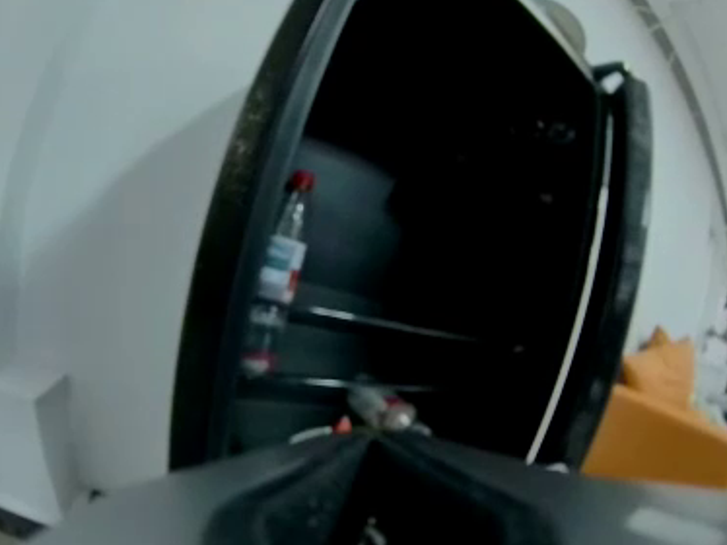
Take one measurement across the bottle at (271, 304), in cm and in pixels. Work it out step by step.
Physical size ≈ 30.9 cm
Opposite edges: (254, 376), (305, 172)
Size in the image = √((305 − 254)² + (376 − 172)²) = 210 px
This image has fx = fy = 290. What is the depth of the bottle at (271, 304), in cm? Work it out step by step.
Depth = focal length × physical size ÷ size in the image = 290 × 30.9 ÷ 210 = 42.7 cm
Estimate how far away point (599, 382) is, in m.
0.268
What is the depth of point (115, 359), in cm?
41.7
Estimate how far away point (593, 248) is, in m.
0.302
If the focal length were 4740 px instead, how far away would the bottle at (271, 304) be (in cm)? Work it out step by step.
Depth = focal length × physical size ÷ size in the image = 4740 × 30.9 ÷ 210 = 697.5 cm
